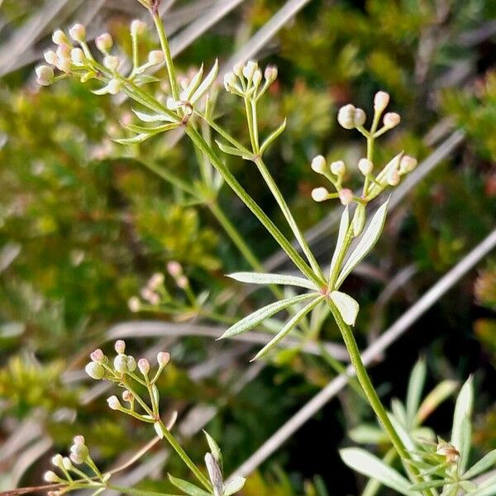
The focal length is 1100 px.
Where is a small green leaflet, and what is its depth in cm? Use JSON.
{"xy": [265, 314], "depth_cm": 9.5}
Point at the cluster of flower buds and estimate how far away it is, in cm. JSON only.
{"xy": [90, 64], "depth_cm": 9.2}
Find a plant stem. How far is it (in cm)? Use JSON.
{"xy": [184, 457], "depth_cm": 9.6}
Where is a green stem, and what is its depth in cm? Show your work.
Pixel: (251, 204)
Edges: (187, 125), (319, 285)
Apparent span = sqrt((319 - 187)^2 + (285 - 125)^2) = 207 px
Real span: about 1.7 cm
Distance from the camera = focal length * real span / apparent span = 1100 * 1.7 / 207 = 9.0 cm
